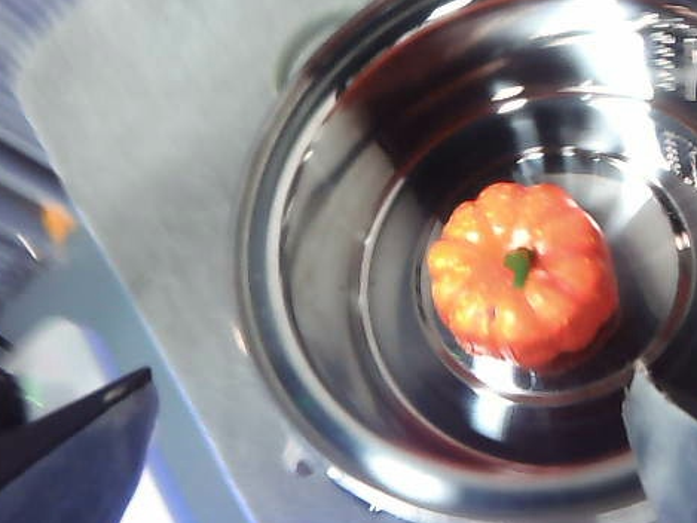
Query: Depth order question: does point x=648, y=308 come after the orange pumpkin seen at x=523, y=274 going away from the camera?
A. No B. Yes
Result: B
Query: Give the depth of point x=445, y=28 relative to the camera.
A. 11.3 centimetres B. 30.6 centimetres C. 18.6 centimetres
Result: B
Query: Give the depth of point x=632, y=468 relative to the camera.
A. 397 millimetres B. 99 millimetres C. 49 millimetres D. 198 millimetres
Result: D
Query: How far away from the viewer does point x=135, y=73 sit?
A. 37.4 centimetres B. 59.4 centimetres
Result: B
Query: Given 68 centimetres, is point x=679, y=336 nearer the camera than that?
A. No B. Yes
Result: B
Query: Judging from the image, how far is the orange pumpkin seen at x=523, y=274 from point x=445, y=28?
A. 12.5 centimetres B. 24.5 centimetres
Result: A
